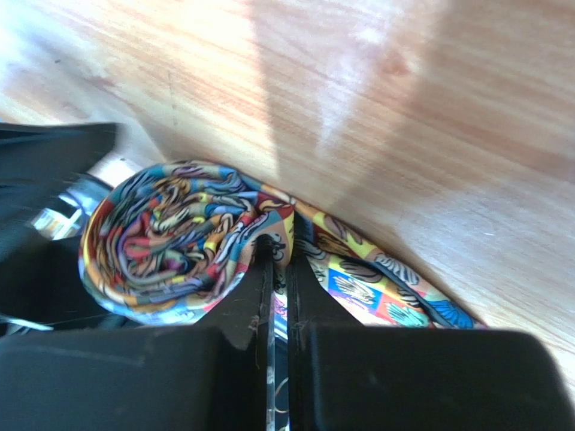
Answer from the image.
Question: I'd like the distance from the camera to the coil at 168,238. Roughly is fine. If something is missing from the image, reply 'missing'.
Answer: approx. 14 cm

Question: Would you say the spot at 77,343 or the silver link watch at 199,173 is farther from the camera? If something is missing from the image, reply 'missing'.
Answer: missing

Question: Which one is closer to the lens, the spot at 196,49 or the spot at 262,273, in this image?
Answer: the spot at 196,49

